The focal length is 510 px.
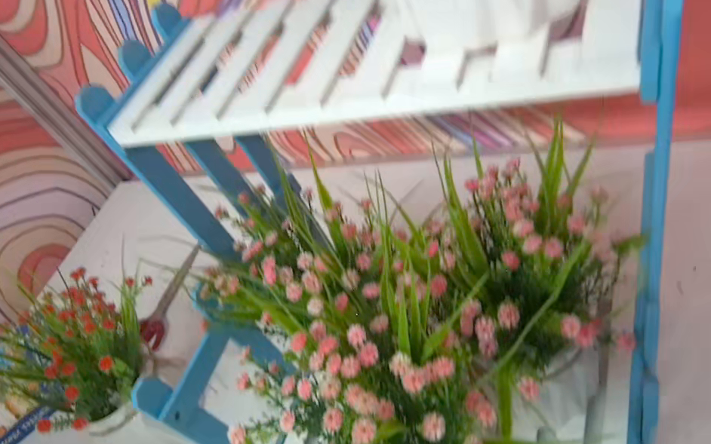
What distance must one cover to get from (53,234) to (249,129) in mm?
749

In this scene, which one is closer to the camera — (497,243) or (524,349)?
(524,349)

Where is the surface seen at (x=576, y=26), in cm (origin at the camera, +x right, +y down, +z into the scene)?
(9.0, -7.3, 20.4)

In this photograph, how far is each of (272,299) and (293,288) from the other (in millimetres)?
21

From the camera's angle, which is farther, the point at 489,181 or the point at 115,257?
the point at 115,257

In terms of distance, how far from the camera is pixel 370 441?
8.68 inches

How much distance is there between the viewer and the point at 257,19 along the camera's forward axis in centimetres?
32.0

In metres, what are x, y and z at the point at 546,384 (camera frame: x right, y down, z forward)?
(0.122, 0.097, 0.305)

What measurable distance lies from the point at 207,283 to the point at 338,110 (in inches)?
7.43

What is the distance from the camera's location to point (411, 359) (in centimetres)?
27.4

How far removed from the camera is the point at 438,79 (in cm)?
20.6

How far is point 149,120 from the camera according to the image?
29.8 cm

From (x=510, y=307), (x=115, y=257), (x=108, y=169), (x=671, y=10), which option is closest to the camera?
(x=671, y=10)

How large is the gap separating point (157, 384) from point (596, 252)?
28.6 centimetres

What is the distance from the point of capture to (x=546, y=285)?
26.9 cm

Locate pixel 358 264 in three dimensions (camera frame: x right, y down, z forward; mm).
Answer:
(3, 27, 330)

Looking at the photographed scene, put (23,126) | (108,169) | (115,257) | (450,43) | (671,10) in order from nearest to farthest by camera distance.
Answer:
(671,10), (450,43), (115,257), (23,126), (108,169)

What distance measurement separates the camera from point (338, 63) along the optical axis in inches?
9.78

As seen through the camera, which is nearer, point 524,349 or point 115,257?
point 524,349

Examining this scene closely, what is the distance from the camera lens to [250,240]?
0.392m

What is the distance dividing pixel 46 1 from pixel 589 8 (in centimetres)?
76.7

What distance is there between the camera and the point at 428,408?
25.0cm

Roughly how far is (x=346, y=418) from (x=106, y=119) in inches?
8.26
